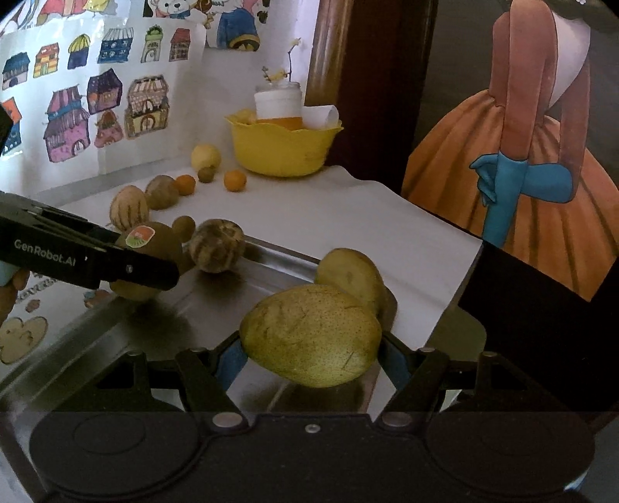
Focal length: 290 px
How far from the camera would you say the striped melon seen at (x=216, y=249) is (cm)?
That's 23.2 cm.
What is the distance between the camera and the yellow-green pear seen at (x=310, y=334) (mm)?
Depth: 115 mm.
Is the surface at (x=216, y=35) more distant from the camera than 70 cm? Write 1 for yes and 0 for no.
0
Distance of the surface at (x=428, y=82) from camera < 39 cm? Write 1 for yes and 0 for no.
0
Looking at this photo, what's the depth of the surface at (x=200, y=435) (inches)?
I'd estimate 1.9 in.
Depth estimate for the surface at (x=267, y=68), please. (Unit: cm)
About 46.6 cm from the camera.
